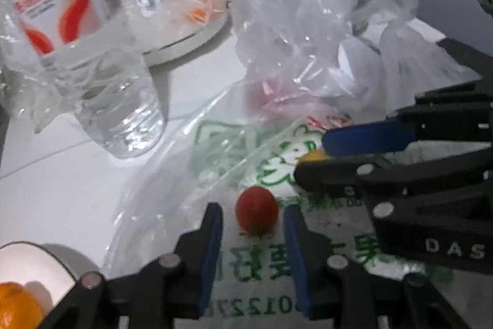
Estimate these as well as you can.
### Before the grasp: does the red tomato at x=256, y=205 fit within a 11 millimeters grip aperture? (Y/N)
N.

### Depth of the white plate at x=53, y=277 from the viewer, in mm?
120

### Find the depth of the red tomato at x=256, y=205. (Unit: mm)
142

